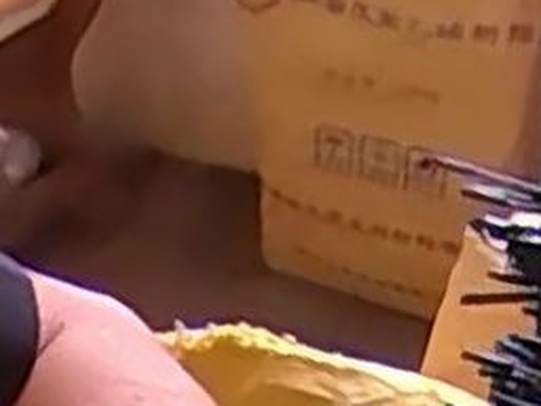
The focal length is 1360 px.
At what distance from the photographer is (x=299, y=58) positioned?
63.63 inches

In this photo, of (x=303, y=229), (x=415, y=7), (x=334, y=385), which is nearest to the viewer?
(x=334, y=385)

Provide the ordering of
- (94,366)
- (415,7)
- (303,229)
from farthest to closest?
(303,229) → (415,7) → (94,366)

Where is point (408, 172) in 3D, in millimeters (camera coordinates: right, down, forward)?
(157, -35, 1553)

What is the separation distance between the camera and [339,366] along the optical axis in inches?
23.78

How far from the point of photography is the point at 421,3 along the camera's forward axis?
141.3 cm

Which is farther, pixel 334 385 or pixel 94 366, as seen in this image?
pixel 334 385

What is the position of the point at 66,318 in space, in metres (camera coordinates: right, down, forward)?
(-0.050, 0.028, 0.332)

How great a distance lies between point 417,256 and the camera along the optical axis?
160.1cm

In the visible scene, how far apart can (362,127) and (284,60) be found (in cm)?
16.2

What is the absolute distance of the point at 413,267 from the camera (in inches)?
63.35

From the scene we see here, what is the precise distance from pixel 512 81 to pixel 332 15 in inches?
8.91

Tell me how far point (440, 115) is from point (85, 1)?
1.837 ft

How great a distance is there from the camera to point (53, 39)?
1.89 m

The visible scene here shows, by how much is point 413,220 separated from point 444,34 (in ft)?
0.87

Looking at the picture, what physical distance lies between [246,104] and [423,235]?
0.34 m

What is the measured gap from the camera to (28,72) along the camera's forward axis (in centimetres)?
193.2

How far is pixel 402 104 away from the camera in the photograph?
1488 millimetres

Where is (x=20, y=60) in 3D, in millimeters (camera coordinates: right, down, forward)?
(-354, -202, 1915)

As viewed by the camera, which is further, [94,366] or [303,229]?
[303,229]

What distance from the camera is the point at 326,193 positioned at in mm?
1657

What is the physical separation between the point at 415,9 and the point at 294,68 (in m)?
0.25
